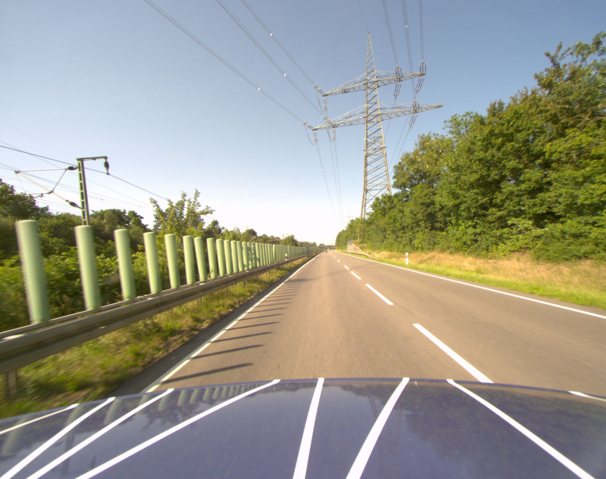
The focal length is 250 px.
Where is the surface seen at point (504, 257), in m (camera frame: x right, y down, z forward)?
(11.39, 1.04, 13.30)

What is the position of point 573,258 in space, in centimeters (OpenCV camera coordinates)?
(1107, 77, 941)

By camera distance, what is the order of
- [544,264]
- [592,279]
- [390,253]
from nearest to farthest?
[592,279] → [544,264] → [390,253]

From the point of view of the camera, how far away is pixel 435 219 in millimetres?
22791

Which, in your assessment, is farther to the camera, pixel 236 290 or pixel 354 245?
pixel 354 245

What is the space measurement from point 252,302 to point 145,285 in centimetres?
379

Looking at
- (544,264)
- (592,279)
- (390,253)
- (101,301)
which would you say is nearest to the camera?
(101,301)

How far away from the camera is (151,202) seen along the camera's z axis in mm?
10028

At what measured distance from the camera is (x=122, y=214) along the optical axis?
2460 inches

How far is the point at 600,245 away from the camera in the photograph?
8.37 metres

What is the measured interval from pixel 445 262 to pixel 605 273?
33.1ft

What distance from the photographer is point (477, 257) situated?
15489 mm

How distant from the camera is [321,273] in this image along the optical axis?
56.1ft

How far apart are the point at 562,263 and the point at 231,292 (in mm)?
13715

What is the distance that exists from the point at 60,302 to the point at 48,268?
2.56 feet

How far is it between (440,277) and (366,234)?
164ft

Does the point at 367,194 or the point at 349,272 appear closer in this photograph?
the point at 349,272

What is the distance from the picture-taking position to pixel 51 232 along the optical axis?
3383cm

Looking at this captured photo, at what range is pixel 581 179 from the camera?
900cm

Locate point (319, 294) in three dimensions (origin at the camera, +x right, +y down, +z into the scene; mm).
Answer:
(634, 2078, 9246)

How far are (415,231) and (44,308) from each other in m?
28.2

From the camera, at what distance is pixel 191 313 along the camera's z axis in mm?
6340

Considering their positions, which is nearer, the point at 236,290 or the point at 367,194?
the point at 236,290
